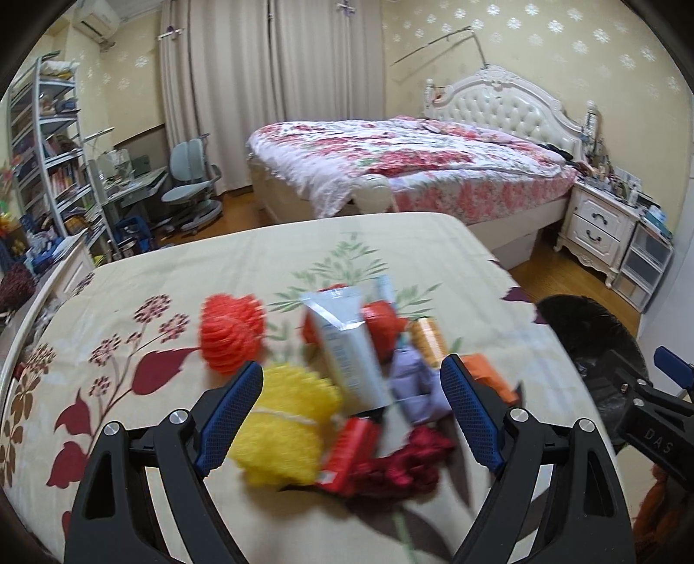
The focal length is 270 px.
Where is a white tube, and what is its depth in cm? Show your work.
Pixel: (347, 347)
Endpoints: (325, 355), (372, 342)
Size in pixels = √((372 − 325)² + (355 − 342)²) = 49 px
Real size ≈ 3.1 cm
Depth = focal length × real size ÷ size in pixels = 270 × 3.1 ÷ 49 = 17.1 cm
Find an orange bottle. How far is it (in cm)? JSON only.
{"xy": [430, 343], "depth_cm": 19.0}
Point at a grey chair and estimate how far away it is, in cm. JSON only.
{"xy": [191, 187], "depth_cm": 189.1}
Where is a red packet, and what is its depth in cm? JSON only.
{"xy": [351, 451], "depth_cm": 12.9}
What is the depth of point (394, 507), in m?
0.116
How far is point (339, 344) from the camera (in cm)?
16.2
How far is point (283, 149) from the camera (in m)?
1.086
